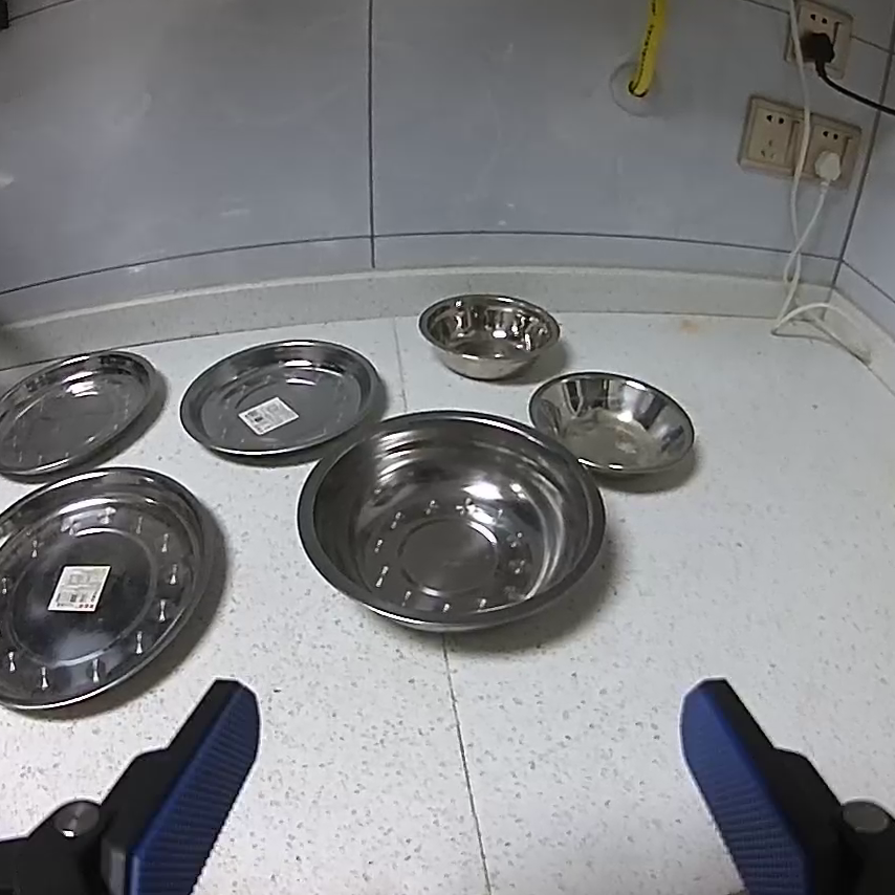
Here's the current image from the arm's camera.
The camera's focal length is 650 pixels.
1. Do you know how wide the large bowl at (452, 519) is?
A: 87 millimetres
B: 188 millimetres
B
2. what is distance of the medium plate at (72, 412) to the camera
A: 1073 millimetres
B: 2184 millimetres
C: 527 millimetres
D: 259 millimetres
C
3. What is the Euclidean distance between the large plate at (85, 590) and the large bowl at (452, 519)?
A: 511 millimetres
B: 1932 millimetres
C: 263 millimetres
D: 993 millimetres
C
